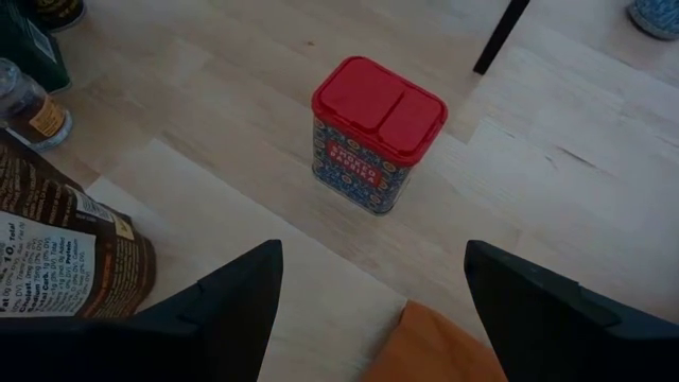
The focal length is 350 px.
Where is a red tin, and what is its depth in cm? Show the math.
Pixel: (377, 132)
Opposite edges: (312, 97), (417, 163)
Apparent size = √((417 - 312)² + (163 - 97)²) = 124 px
Physical size ≈ 6.5 cm
Depth = focal length · physical size / apparent size = 350 · 6.5 / 124 = 18.3 cm
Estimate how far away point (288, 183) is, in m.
0.25
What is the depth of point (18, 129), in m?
0.22
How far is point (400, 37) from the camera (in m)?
0.32
